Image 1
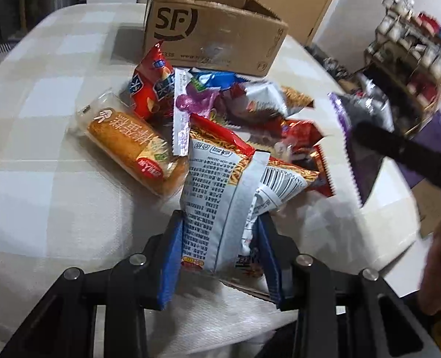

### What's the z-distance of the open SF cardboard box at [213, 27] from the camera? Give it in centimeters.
24.4cm

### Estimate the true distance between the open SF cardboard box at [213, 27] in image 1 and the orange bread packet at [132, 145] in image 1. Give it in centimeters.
19.2cm

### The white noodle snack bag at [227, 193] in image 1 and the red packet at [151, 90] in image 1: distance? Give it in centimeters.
16.6cm

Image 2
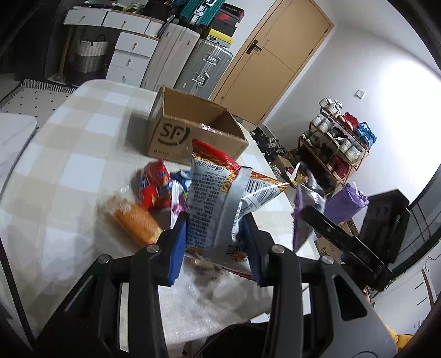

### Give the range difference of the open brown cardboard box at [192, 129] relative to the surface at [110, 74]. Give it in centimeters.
-107.3cm

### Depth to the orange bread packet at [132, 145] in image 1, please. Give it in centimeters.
17.3cm

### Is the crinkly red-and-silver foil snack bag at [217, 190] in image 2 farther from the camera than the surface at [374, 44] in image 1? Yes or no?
no

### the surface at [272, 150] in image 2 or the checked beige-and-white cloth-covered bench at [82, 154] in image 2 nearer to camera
the checked beige-and-white cloth-covered bench at [82, 154] in image 2

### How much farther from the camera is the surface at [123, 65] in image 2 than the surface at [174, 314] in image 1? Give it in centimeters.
124.8cm

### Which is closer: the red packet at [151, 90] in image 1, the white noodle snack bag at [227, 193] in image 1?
the white noodle snack bag

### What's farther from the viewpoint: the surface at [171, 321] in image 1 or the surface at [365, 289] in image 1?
the surface at [171, 321] in image 1

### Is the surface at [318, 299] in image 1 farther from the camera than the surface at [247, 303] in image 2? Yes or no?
no

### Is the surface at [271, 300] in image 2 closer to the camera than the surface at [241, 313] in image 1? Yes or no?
no

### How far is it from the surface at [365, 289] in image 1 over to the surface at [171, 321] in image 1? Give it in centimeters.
13.5cm

